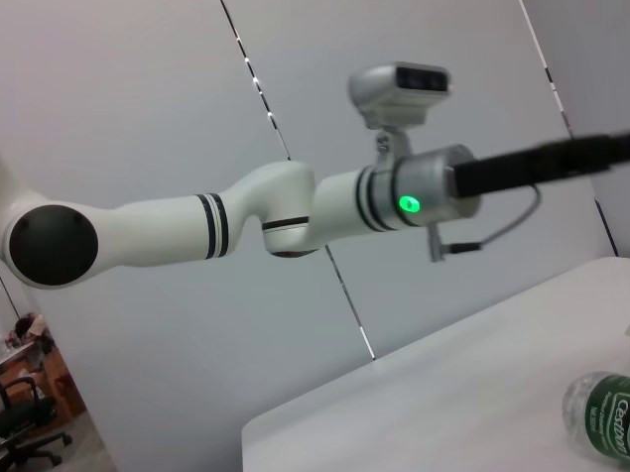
**Question:** is the spot at pixel [519, 276] more distant from the lens than the spot at pixel [76, 266]
**Answer:** yes

**Question:** is the spot at pixel [127, 274] more distant from the lens than the spot at pixel [181, 211]
**Answer:** yes

**Question:** How far does the spot at pixel [405, 365] lie from the point of view of this shot?
**Answer:** Seen from the camera, the spot at pixel [405, 365] lies at a depth of 80.8 centimetres.

